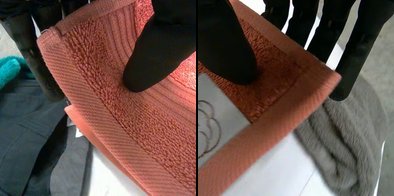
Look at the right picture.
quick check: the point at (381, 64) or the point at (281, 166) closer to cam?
the point at (281, 166)
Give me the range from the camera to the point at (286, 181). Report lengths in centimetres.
22.4 centimetres
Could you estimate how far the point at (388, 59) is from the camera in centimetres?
59.0 centimetres
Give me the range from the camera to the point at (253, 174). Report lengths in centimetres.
19.9 centimetres
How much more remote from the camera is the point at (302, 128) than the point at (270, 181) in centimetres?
4.3 centimetres
